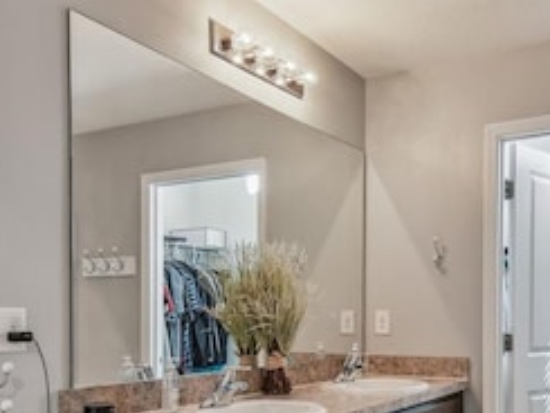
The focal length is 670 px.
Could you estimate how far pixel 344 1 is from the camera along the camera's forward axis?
112 inches

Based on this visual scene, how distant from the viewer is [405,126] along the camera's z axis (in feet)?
11.6

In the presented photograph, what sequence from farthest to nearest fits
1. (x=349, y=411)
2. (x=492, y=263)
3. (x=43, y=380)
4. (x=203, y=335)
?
(x=492, y=263), (x=203, y=335), (x=349, y=411), (x=43, y=380)

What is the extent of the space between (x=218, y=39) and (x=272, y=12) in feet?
1.47

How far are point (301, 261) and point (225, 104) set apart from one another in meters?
0.79

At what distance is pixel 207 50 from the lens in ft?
8.47

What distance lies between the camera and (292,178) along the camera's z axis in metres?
3.06

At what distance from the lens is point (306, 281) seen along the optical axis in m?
3.04

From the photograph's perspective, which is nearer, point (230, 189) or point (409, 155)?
point (230, 189)

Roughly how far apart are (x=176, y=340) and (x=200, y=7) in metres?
1.21

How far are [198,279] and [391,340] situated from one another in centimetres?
129

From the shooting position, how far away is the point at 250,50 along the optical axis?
279 centimetres

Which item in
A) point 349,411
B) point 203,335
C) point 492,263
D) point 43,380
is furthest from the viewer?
point 492,263

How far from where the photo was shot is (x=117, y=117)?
7.22ft

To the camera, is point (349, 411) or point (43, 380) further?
point (349, 411)

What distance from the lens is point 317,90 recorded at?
3.28 meters

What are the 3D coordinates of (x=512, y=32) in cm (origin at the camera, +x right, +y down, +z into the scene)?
(108, -77, 310)

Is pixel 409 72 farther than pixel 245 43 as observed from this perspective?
Yes

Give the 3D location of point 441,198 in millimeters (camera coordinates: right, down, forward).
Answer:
(840, -30, 3361)

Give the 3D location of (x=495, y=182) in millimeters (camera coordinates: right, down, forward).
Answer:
(1058, -104, 3198)

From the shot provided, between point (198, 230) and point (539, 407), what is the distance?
6.51 ft

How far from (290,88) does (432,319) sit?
132cm

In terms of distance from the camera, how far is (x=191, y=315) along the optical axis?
2497mm
